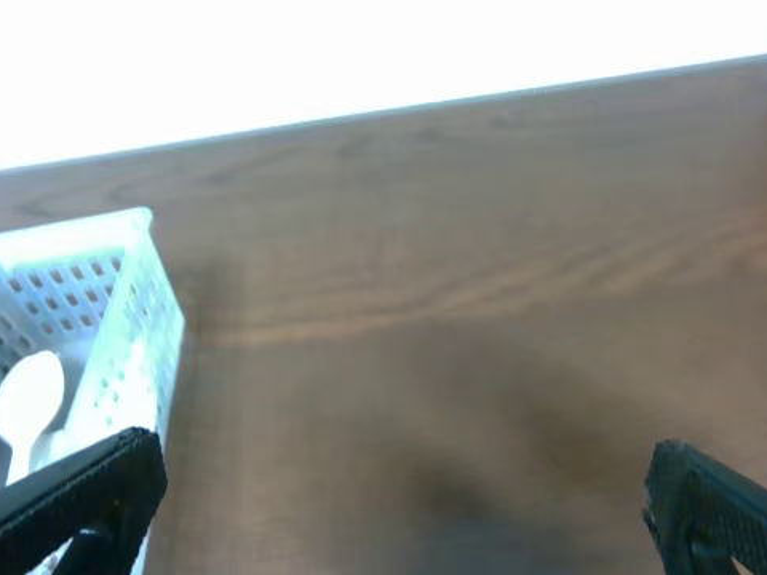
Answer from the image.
If I wanted my jaws lined up with the white spoon, how far would I slide sideways?
1. left: 22.8 cm
2. right: 22.8 cm
1. left: 22.8 cm
What is the distance that the fingertips are from the white container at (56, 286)?
1. 16.1 cm
2. 33.8 cm
2. 33.8 cm
Approach-axis distance from fingertips to the white spoon, please.
1. 2.0 cm
2. 4.1 cm
3. 18.6 cm
4. 8.8 cm
3. 18.6 cm
